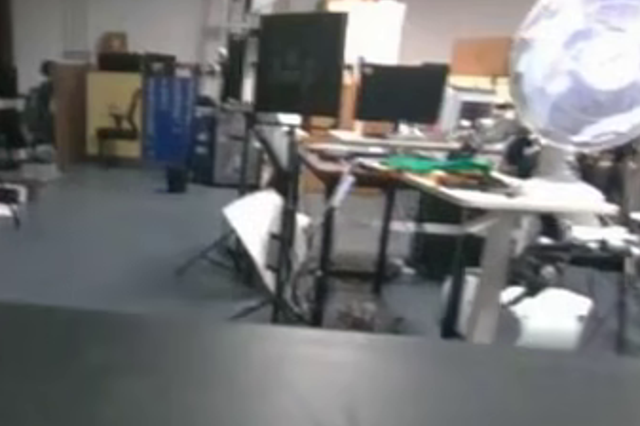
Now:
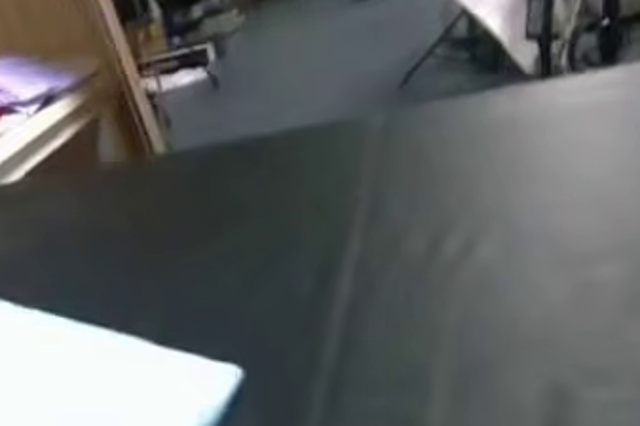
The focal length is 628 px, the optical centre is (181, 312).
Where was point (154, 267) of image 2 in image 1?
out of view
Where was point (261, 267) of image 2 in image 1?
out of view
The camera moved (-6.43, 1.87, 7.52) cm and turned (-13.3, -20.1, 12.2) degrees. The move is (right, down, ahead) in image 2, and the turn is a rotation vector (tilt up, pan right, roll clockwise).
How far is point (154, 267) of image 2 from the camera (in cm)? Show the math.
Match in image 1: out of view, so can't triangulate
Depth ≈ 46.0 cm
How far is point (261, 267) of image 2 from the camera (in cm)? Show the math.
Match in image 1: out of view, so can't triangulate
Depth ≈ 41.3 cm
